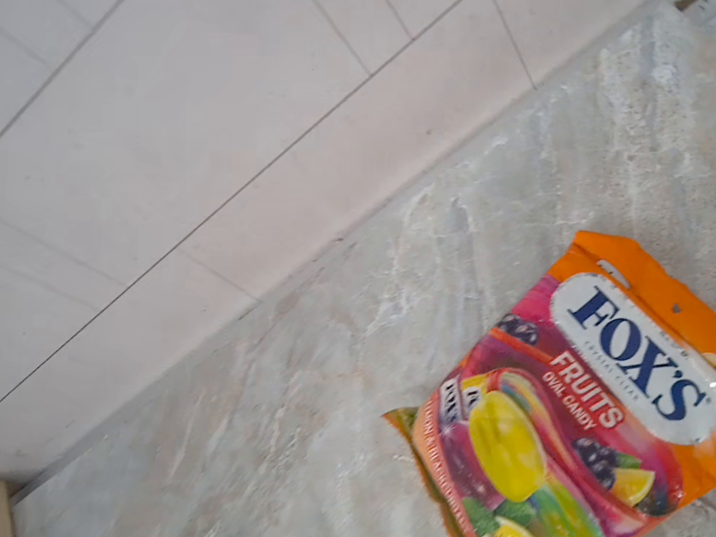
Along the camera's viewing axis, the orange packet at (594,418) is 203 millimeters out.
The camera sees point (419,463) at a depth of 252 millimeters.
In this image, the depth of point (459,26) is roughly 369 millimeters.
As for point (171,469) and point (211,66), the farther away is point (171,469).
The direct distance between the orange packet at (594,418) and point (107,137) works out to 363 millimeters.
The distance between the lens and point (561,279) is 249 millimeters.
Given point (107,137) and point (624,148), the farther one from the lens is point (107,137).
